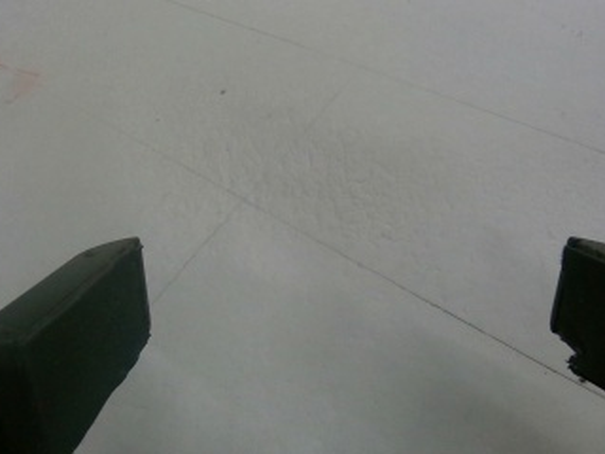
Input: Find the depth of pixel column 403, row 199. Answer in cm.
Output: 16.2
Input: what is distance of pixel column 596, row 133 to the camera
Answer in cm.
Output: 16.9
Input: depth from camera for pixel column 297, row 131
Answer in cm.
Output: 18.5
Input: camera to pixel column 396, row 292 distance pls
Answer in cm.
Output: 14.3
